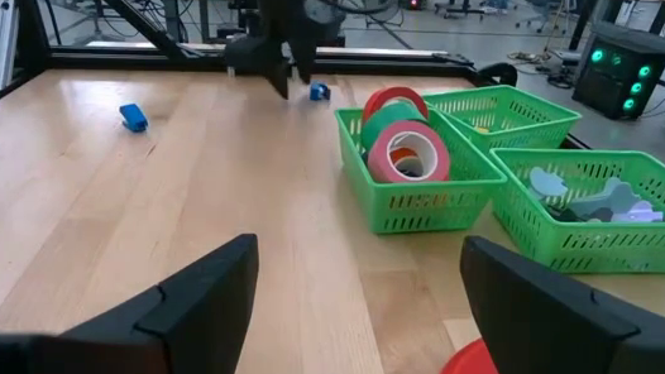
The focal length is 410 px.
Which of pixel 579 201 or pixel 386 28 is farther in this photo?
pixel 386 28

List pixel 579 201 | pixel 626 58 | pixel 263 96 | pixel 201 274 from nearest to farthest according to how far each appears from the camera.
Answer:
pixel 201 274 < pixel 579 201 < pixel 263 96 < pixel 626 58

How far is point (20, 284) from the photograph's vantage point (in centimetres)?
27.0

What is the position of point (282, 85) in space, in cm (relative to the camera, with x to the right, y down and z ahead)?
(-6.9, -14.0, 56.5)

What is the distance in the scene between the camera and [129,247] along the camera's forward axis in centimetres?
31.0

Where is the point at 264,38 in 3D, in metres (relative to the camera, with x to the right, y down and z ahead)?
(-0.084, -0.184, 0.505)

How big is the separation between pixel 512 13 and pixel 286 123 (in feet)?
13.77

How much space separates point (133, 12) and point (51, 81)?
16.3cm

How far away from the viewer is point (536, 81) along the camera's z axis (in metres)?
3.09

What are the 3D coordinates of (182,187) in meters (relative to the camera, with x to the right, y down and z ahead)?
(-0.141, 0.001, 0.384)

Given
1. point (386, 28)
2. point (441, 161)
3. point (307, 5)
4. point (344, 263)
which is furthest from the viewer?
point (386, 28)

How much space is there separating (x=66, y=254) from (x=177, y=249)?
79mm

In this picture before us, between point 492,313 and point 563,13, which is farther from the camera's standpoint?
point 563,13

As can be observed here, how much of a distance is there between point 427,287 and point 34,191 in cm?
35.0

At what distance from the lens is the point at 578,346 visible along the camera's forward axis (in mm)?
64

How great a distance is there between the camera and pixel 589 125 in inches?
99.01

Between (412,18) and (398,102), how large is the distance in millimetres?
3946

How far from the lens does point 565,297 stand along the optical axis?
7.1cm

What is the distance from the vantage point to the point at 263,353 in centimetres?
24.1

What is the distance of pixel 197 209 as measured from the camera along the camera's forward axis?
357 millimetres

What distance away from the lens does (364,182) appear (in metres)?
0.33

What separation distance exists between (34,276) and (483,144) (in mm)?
392

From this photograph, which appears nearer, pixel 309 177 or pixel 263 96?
pixel 309 177
